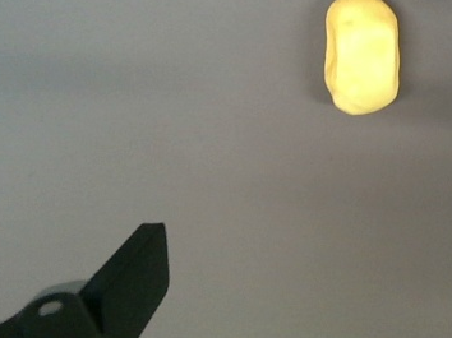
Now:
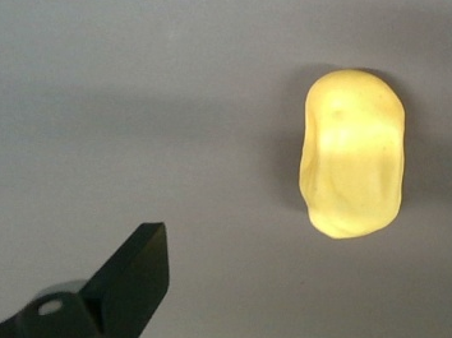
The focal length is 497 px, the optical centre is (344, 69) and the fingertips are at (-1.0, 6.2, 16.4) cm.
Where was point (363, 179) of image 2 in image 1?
[369, 66]
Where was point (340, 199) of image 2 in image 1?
[353, 82]
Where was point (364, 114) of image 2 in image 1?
[367, 22]
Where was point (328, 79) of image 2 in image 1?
[341, 0]
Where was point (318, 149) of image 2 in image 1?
[336, 48]
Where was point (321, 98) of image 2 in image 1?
[336, 13]
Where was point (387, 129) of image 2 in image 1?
[385, 31]
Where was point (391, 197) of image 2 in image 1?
[390, 79]
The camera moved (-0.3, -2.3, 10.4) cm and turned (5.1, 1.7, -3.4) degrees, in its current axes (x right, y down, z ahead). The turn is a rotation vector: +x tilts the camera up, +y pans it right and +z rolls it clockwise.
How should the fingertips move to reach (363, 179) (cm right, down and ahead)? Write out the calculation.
In image 1: (369, 66)
Lens distortion: small
Without the rotation = (369, 66) rotated by (-5.1, -1.7, 3.4) degrees = (353, 111)
Parallax in y = 111 - 179 = -68 px
Pixels from centre = 111 - 69 = 42 px
Depth = (focal length * move down - pixels from centre * move ahead) / parallax = (497 * (-2.3) - 42 * 10.4) / (-68) = (-1143.1 - 436.8) / (-68) = -1579.9 / (-68) = 23.2 cm
Right of the camera = (x - centre x) * depth / focal length = (363 - 344) * 23.2 / 497 = 0.9 cm
Down from the camera = (y - centre y) * depth / focal length = (179 - 69) * 23.2 / 497 = 5.1 cm
From the fingertips = (right, down, depth) - fingertips = (0.9, 5.1, 23.2) - (-1.0, 6.2, 16.4) = (1.9, -1.1, 6.8) cm
If I closed now, would that point be between the fingertips? no
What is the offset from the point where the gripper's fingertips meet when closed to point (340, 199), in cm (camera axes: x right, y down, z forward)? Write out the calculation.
In image 1: (353, 82)
Lens distortion: small
Without the rotation = (353, 82) rotated by (-5.1, -1.7, 3.4) degrees = (336, 127)
Parallax in y = 127 - 199 = -72 px
Pixels from centre = 127 - 69 = 58 px
Depth = (focal length * move down - pixels from centre * move ahead) / parallax = (497 * (-2.3) - 58 * 10.4) / (-72) = (-1143.1 - 603.2) / (-72) = -1746.3 / (-72) = 24.3 cm
Right of the camera = (x - centre x) * depth / focal length = (340 - 344) * 24.3 / 497 = -0.2 cm
Down from the camera = (y - centre y) * depth / focal length = (199 - 69) * 24.3 / 497 = 6.4 cm
From the fingertips = (right, down, depth) - fingertips = (-0.2, 6.4, 24.3) - (-1.0, 6.2, 16.4) = (0.8, 0.2, 7.9) cm
If I closed now, would that point be between the fingertips? no
